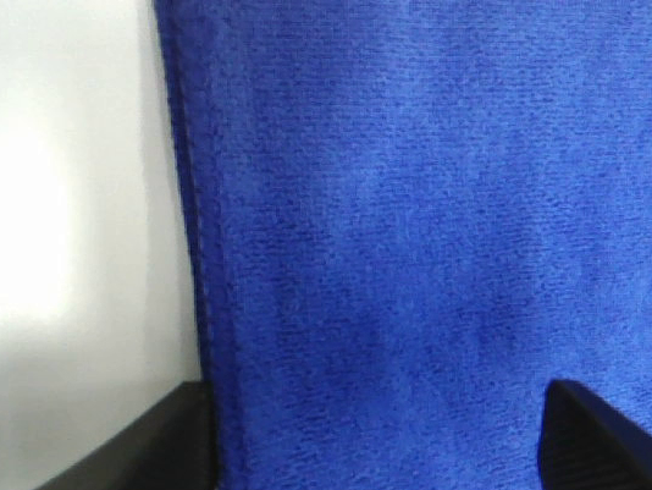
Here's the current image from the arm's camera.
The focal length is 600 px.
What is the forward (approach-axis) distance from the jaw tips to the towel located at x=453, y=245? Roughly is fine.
3 centimetres from the fingertips.
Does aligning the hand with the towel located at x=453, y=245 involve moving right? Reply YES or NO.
YES.
